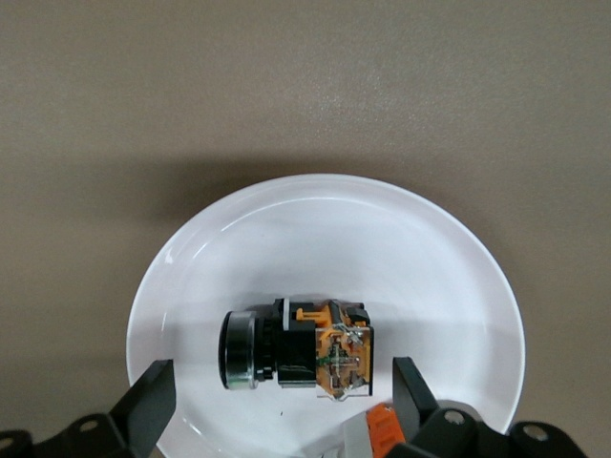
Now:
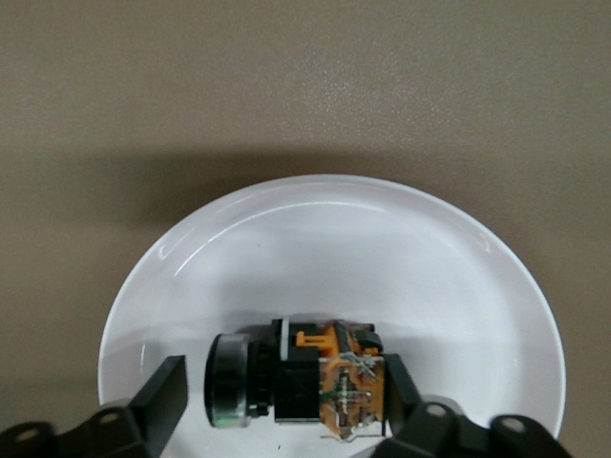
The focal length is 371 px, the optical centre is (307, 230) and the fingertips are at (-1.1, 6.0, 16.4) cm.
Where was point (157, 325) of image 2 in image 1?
[176, 306]
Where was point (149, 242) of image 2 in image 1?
[167, 235]
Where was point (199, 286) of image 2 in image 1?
[211, 271]
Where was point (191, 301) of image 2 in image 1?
[205, 284]
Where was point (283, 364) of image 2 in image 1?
[285, 334]
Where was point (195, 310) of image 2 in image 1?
[208, 292]
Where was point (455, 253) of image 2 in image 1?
[432, 242]
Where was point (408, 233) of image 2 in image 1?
[392, 224]
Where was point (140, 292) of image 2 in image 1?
[160, 279]
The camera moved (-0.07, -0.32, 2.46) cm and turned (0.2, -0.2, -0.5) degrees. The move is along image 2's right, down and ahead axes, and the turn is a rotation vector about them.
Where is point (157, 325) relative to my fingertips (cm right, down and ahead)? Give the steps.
In image 1: (176, 306)
Lens distortion: small
Without the rotation = (176, 306) rotated by (-0.2, 0.2, 0.5) degrees = (177, 306)
Shift in x = 177 - 157 = 20 px
Pixels from centre = 177 - 307 = -130 px
Depth = (focal length * move right - pixels from centre * move ahead) / shift = (371 * (-0.07) - (-130) * 2.46) / 20 = (-25.97 - (-319.8)) / 20 = 293.83 / 20 = 14.7 cm
Right of the camera = (x - centre x) * depth / focal length = (157 - 307) * 14.7 / 371 = -5.9 cm
Down from the camera = (y - centre y) * depth / focal length = (325 - 230) * 14.7 / 371 = 3.8 cm
From the fingertips = (right, down, depth) - fingertips = (-5.9, 3.8, 14.7) - (-1.1, 6.0, 16.4) = (-4.8, -2.2, -1.7) cm
Between the fingers? no
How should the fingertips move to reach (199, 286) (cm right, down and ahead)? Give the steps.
In image 1: (211, 271)
Lens distortion: small
Without the rotation = (211, 271) rotated by (-0.2, 0.2, 0.5) degrees = (212, 271)
Shift in y = 271 - 286 = -15 px
Pixels from centre = 271 - 230 = 41 px
Depth = (focal length * move down - pixels from centre * move ahead) / shift = (371 * (-0.32) - 41 * 2.46) / (-15) = (-118.72 - 100.86) / (-15) = -219.58 / (-15) = 14.6 cm
Right of the camera = (x - centre x) * depth / focal length = (199 - 307) * 14.6 / 371 = -4.3 cm
Down from the camera = (y - centre y) * depth / focal length = (286 - 230) * 14.6 / 371 = 2.2 cm
From the fingertips = (right, down, depth) - fingertips = (-4.3, 2.2, 14.6) - (-1.1, 6.0, 16.4) = (-3.2, -3.8, -1.8) cm
Between the fingers? no
